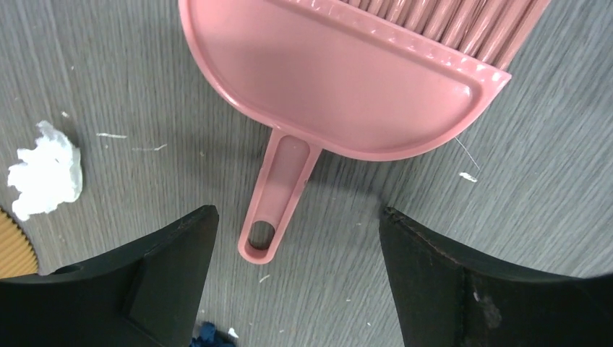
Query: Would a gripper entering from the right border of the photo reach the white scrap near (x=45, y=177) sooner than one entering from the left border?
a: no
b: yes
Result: a: no
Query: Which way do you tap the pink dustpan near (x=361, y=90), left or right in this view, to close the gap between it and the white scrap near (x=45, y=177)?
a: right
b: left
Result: b: left
